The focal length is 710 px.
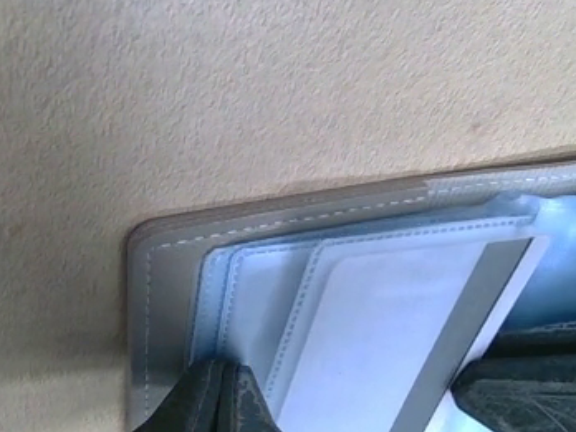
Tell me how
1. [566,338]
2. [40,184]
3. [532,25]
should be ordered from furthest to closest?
[566,338], [532,25], [40,184]

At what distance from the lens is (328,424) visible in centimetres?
17.1

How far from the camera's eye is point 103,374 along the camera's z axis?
141 mm

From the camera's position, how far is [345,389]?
6.48 inches

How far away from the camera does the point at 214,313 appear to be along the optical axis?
13.5cm

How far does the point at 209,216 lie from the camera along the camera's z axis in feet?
0.404

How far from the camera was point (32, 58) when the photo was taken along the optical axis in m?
0.092

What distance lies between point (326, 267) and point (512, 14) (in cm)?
5.5

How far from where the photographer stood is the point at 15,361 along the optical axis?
0.419 ft

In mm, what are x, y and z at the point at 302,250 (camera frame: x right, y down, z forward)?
(2, 7, 132)

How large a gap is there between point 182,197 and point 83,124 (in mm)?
23

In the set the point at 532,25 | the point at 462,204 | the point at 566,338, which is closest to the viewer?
the point at 532,25

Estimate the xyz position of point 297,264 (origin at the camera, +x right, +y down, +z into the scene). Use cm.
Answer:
(0.1, 0.9, 13.4)

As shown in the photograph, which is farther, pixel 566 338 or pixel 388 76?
pixel 566 338

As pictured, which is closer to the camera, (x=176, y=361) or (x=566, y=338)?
(x=176, y=361)

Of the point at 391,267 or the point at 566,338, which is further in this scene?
the point at 566,338

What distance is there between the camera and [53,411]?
142 millimetres

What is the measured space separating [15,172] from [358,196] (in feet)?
0.204

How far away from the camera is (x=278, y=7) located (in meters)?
0.102

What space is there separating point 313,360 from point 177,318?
0.035 metres

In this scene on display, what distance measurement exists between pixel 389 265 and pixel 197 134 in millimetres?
52

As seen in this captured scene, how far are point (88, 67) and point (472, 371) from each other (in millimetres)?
120

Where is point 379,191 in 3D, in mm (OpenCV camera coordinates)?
(17, -5, 136)
